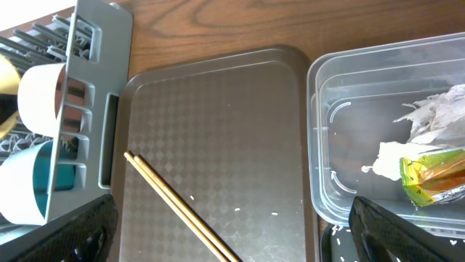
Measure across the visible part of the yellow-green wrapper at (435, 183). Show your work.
Physical size ≈ 4.4 cm
Endpoints: (430, 153), (439, 202)
Apparent size = √((439 - 430)² + (202 - 153)²) = 50 px
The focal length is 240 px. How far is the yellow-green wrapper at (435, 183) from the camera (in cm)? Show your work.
Distance = focal length · physical size / apparent size = 240 · 4.4 / 50 = 21.1 cm
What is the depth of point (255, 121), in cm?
30.8
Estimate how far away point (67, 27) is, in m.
0.372
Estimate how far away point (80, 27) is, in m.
0.348
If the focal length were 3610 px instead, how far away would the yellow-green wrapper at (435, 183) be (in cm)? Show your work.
Distance = focal length · physical size / apparent size = 3610 · 4.4 / 50 = 317.7 cm
